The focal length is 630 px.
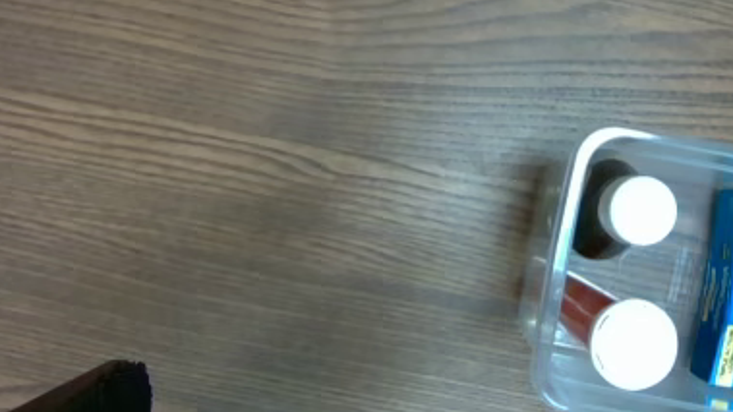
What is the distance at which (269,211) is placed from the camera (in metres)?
0.378

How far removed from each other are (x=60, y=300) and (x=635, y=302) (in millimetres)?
315

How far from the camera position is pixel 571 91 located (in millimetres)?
369

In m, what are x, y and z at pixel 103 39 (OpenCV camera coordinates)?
(-0.151, -0.097, 0.382)

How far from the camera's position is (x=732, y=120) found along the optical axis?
365mm

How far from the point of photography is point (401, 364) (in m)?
0.376

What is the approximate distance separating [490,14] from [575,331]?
0.654 ft

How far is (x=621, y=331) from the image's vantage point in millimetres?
231

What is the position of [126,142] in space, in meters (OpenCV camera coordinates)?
(-0.137, -0.038, 0.382)

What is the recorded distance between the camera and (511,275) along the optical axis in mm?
372

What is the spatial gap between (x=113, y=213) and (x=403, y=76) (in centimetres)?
18.6

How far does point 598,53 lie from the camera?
36.8 cm

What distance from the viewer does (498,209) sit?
37.2 centimetres

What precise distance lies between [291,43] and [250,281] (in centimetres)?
14.2

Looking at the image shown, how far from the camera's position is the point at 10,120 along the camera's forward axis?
1.261 feet

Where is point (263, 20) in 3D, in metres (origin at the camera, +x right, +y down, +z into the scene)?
(-0.060, -0.110, 0.377)

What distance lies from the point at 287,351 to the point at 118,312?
9.8 cm

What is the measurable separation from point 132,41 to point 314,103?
11.1cm
